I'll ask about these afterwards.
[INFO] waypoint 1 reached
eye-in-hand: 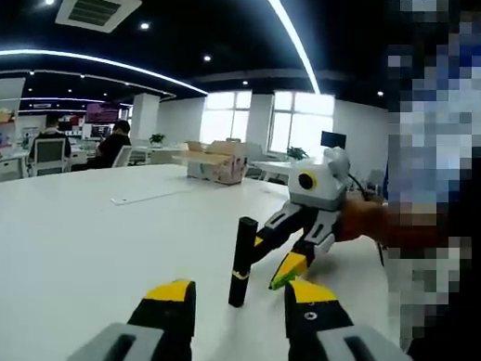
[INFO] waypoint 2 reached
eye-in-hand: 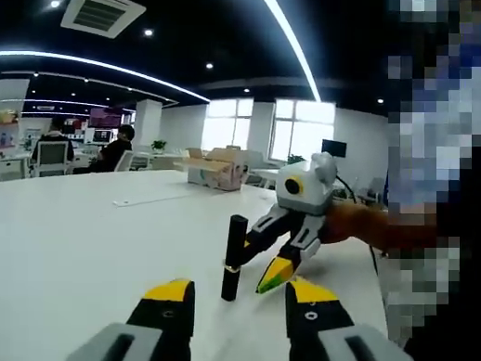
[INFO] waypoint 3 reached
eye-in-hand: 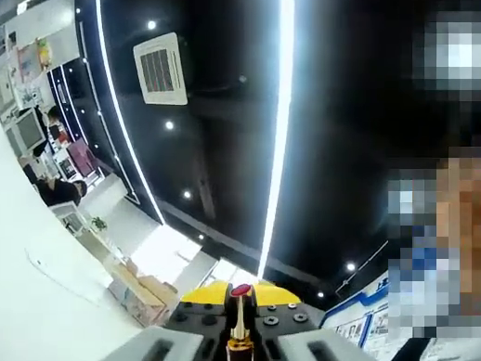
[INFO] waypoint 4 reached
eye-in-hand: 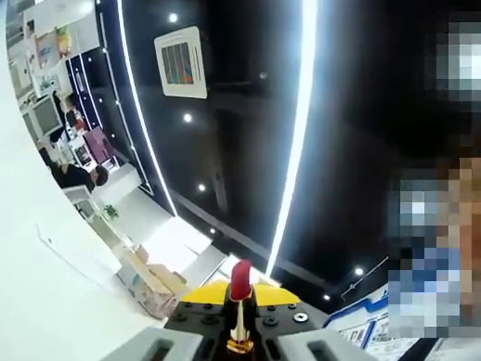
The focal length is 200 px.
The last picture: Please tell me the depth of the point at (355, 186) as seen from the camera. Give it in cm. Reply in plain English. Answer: It's roughly 217.5 centimeters from the lens.
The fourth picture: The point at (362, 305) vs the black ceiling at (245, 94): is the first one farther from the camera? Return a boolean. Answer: True
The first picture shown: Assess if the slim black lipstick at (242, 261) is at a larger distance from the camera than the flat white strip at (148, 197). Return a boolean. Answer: False
